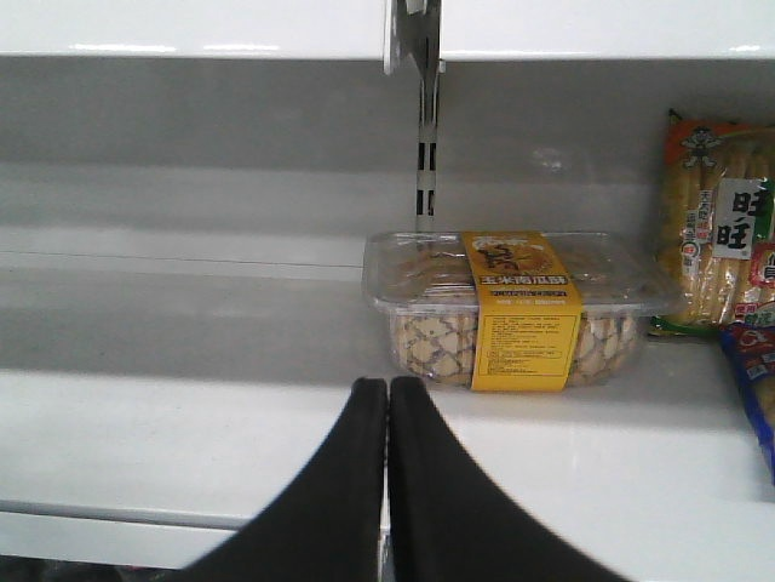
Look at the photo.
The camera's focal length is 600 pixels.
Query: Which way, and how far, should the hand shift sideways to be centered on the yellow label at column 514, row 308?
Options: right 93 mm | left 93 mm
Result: right 93 mm
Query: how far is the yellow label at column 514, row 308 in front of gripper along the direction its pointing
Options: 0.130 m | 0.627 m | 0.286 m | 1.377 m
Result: 0.286 m
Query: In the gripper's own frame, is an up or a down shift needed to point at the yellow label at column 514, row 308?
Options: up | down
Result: down
